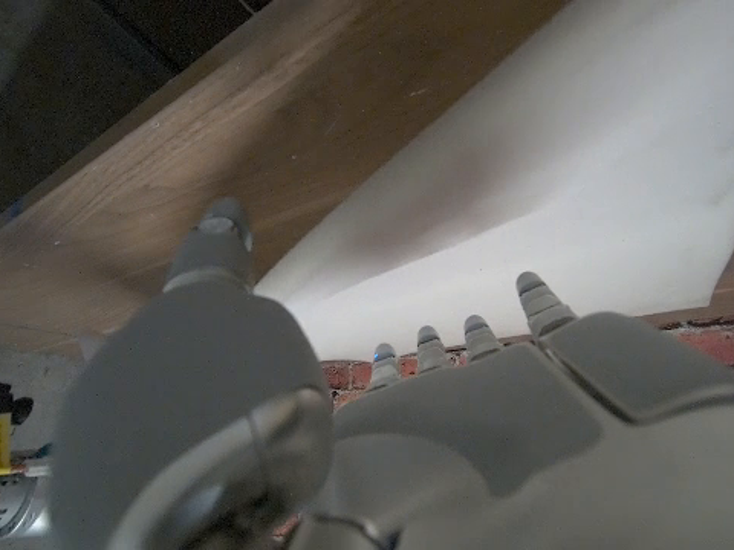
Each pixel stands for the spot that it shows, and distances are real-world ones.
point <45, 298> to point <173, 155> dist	0.407 metres
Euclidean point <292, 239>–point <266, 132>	0.097 metres
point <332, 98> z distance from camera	0.194 metres
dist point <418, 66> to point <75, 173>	0.251 metres
